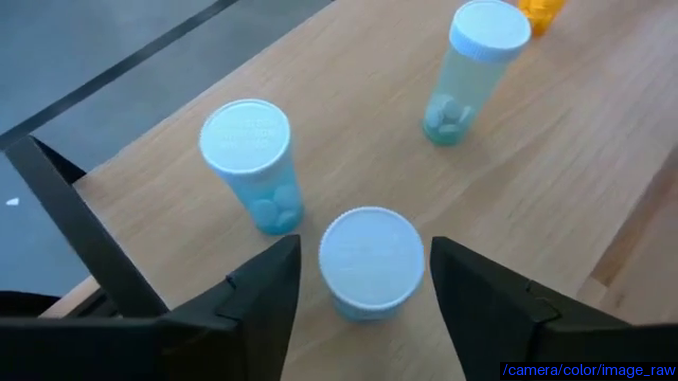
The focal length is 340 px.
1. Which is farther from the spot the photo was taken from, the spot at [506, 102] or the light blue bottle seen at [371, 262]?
spot at [506, 102]
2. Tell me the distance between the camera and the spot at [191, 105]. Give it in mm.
177
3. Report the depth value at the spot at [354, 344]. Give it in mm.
130
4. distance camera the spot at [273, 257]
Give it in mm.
86
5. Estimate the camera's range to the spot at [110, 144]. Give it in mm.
1264
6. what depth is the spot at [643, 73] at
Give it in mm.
185
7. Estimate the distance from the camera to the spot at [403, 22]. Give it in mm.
203
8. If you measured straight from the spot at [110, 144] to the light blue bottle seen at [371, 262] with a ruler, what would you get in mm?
1475
